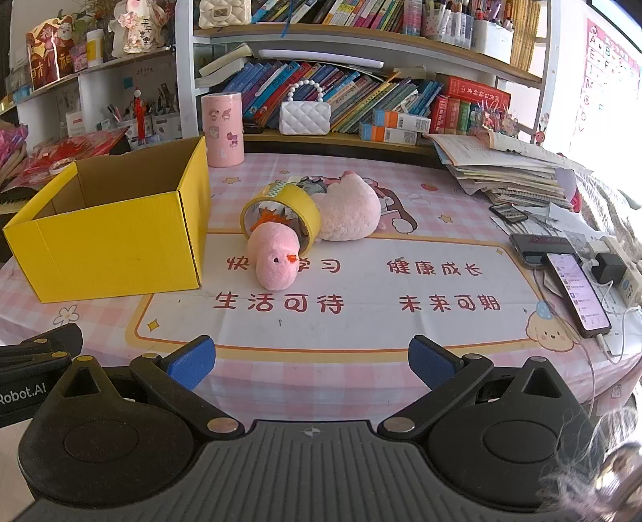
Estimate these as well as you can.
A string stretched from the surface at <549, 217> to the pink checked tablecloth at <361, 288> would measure 49.8 cm.
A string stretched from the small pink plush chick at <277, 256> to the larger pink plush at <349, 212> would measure 11.5 cm.
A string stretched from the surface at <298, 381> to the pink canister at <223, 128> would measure 52.5 cm.
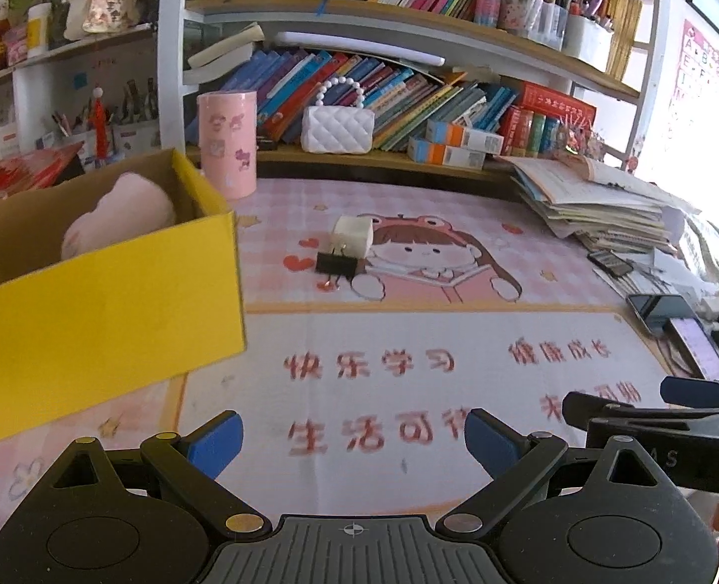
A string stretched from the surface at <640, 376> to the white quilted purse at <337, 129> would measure 57.9 cm.
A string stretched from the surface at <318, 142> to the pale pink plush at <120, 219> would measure 42.4 cm.
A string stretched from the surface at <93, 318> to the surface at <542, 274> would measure 48.2 cm.
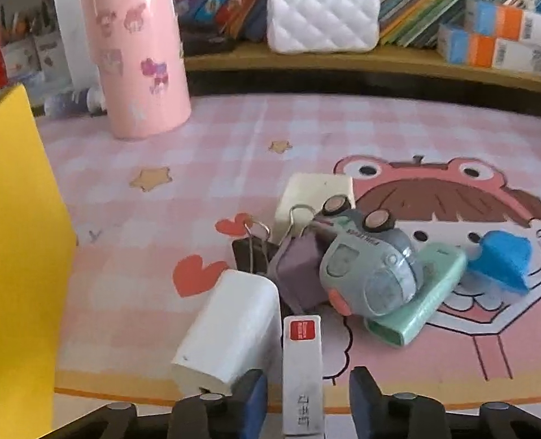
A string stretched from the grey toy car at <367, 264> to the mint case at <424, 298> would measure 4.1 cm.
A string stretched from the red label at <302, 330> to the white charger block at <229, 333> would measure 3.0 cm.
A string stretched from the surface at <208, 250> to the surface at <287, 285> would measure 8.0 cm.
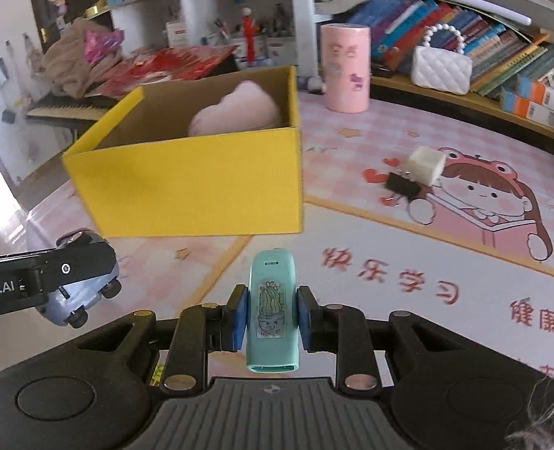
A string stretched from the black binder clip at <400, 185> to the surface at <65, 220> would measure 45.1 cm.
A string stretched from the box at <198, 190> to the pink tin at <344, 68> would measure 36.0 cm.
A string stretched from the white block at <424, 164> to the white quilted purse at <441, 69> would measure 29.9 cm.
